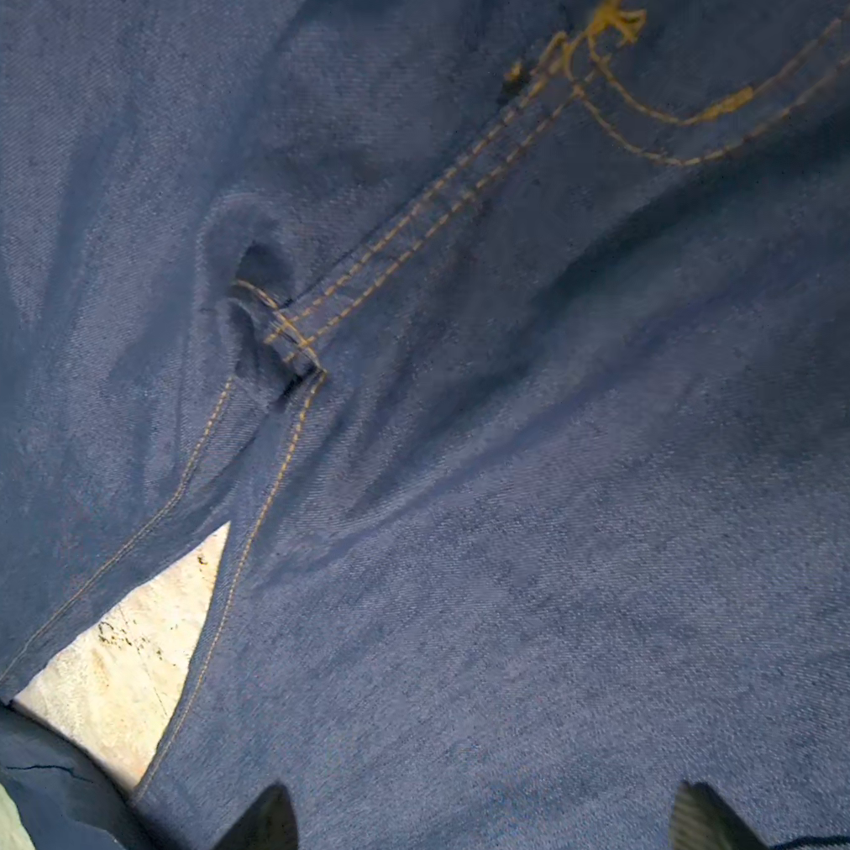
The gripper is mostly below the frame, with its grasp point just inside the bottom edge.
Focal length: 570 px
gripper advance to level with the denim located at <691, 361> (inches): 3.0
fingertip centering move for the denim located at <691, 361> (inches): 2.1 to the right / 2.0 up
